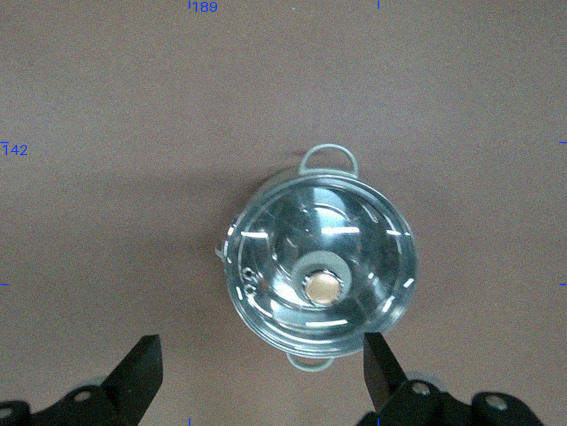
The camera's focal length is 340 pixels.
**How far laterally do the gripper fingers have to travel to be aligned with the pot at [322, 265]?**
right by 5.4 cm

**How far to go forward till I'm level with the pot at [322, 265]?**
22.5 cm

